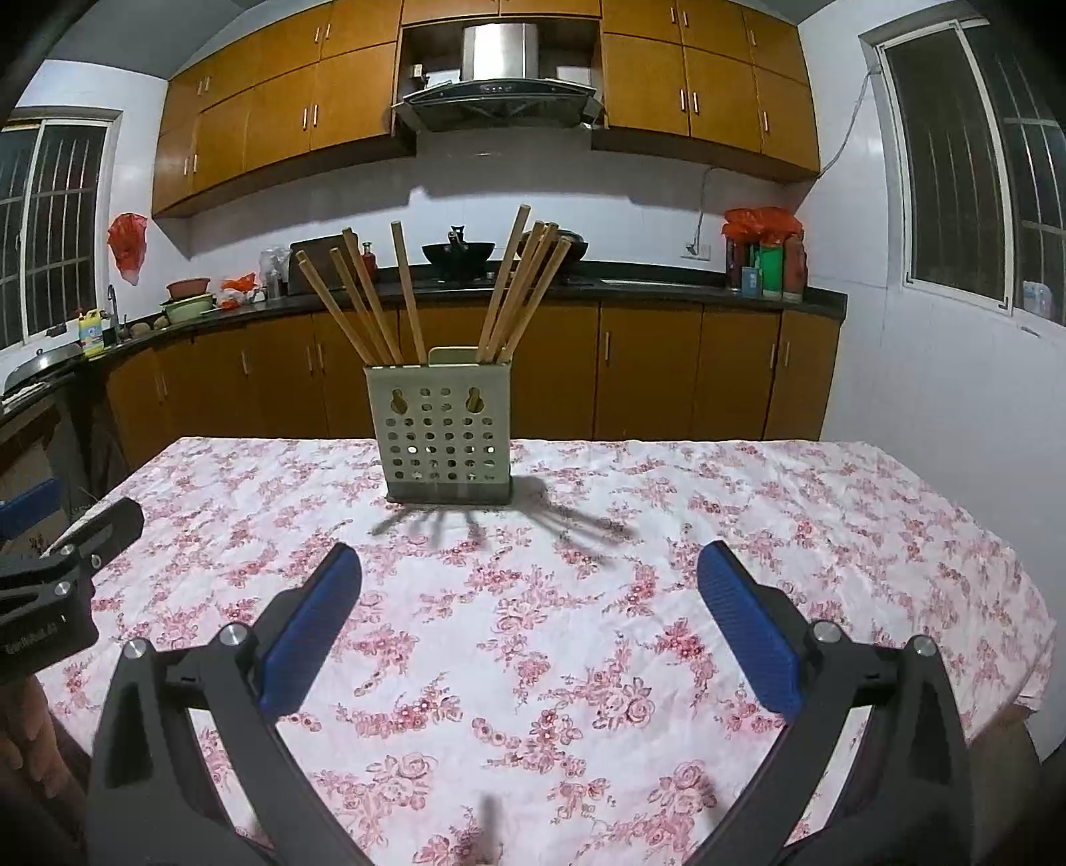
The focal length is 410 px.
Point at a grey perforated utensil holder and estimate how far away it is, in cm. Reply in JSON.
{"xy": [442, 419], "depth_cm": 36.7}
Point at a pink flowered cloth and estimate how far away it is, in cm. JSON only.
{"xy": [531, 687], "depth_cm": 21.5}
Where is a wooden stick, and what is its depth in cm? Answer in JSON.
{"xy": [305, 262], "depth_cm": 26.9}
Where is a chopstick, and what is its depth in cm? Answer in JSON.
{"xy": [372, 299], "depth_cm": 29.3}
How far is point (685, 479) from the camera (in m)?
0.45
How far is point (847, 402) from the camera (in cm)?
144.6
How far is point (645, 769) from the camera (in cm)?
15.8
